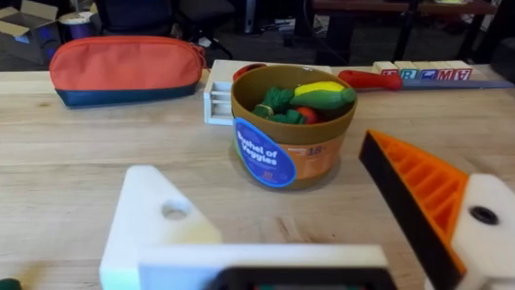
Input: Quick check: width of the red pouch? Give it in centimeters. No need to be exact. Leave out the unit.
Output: 10
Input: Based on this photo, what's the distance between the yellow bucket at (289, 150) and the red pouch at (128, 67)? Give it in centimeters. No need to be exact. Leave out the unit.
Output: 30
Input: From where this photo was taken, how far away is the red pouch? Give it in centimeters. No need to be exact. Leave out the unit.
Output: 55
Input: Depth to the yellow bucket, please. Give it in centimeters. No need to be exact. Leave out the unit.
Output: 36
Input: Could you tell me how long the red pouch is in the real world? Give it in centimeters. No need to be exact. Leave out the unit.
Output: 24
